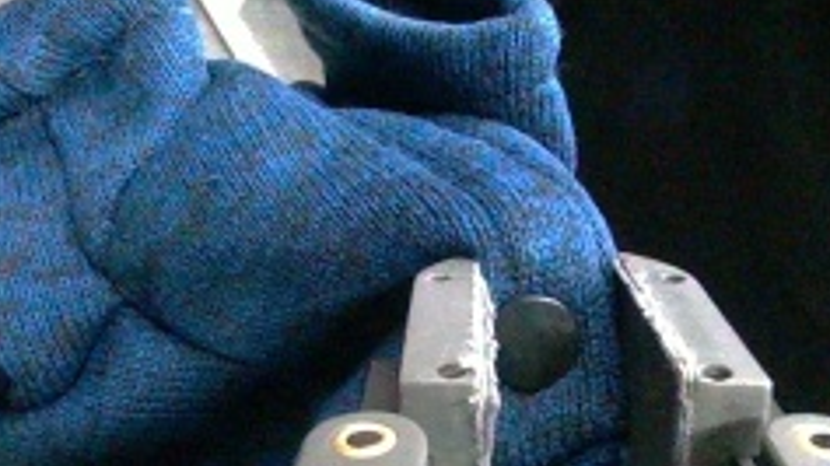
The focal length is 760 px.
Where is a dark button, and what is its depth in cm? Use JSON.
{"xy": [537, 338], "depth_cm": 11.0}
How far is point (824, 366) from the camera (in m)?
1.45
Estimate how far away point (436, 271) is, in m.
0.10
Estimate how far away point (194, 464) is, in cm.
12.7
